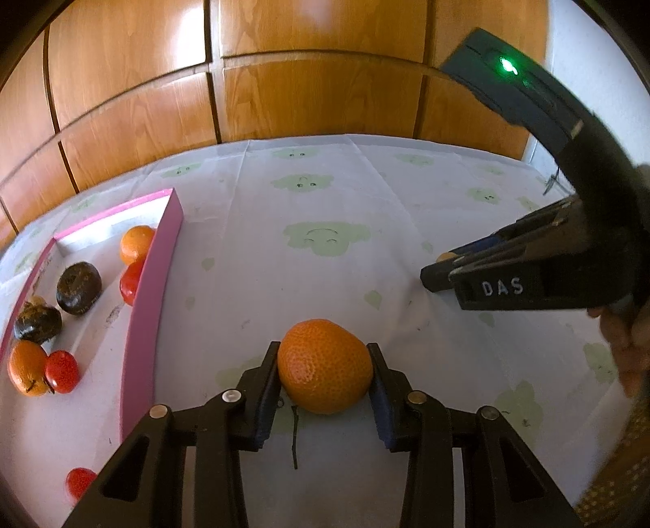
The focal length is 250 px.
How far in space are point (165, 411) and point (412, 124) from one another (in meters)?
0.561

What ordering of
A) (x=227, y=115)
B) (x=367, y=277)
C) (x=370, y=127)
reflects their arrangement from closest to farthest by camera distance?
1. (x=367, y=277)
2. (x=227, y=115)
3. (x=370, y=127)

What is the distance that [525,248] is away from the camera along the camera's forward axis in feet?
0.215

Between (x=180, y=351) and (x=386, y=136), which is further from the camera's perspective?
(x=386, y=136)

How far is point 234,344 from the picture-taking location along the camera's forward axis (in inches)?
5.13

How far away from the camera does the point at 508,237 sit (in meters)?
0.129

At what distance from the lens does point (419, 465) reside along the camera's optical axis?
0.152 ft

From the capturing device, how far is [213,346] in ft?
0.420

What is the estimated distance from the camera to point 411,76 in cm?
33.2

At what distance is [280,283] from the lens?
16.2cm

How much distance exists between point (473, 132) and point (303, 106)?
39.6 cm

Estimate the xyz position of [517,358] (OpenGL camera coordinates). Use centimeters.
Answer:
(13.1, -5.1, -12.5)

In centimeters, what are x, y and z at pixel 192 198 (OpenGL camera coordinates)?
(-14.6, 9.4, -24.0)

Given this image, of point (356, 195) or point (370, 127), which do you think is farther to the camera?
point (370, 127)

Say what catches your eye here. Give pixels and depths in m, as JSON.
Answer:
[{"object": "desk", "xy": [345, 244], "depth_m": 0.193}, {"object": "pink tray", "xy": [152, 293], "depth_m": 0.129}, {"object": "thin twig", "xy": [294, 435], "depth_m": 0.099}]

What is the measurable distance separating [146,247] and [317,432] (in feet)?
0.516

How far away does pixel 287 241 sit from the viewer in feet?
0.630

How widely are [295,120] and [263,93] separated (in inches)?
3.17
